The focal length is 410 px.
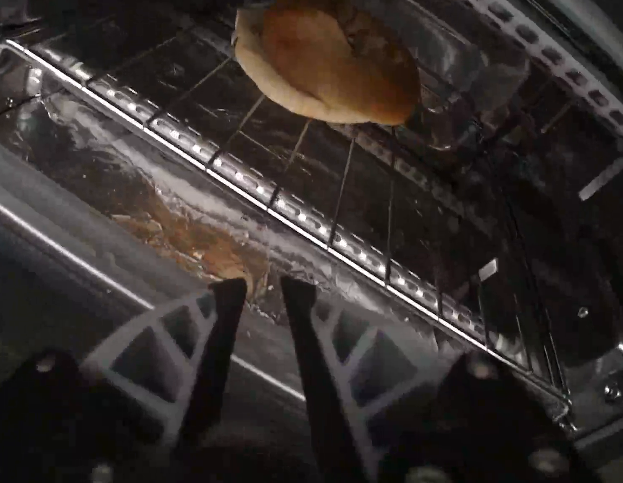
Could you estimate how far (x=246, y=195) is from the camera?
0.725ft

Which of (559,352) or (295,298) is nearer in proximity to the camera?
(295,298)

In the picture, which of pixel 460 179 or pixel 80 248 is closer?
pixel 80 248

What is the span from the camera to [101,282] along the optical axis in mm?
146

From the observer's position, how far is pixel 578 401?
198 mm

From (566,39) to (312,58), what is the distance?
0.10 m

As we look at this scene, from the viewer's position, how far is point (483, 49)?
361mm

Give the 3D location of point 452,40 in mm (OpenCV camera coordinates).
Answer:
(137, -186, 367)

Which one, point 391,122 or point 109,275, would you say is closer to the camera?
point 109,275

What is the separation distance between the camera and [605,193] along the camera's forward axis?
249mm

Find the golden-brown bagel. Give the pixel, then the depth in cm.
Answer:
[320, 57], 17.9 cm

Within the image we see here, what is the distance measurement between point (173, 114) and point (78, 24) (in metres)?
0.07

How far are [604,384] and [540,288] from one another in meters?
0.08

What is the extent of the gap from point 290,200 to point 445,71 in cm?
25.7

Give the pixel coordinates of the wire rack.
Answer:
[255,186]

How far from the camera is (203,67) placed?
299 mm

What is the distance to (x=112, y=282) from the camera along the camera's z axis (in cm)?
14.7

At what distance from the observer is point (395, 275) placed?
9.83 inches

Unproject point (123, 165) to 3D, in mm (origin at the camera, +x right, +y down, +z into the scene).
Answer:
(-102, -39, 209)
